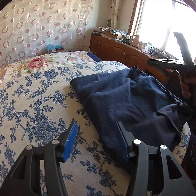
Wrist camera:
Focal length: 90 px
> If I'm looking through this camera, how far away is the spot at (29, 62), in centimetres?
Estimated at 84cm.
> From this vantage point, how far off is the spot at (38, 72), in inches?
It's about 11in away.
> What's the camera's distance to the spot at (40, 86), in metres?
The camera is 0.23m from the spot at (40, 86).
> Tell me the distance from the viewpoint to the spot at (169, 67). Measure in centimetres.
Close to 18cm.
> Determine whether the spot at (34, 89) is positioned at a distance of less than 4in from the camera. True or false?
false
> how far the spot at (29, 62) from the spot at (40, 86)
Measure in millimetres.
998mm or so.
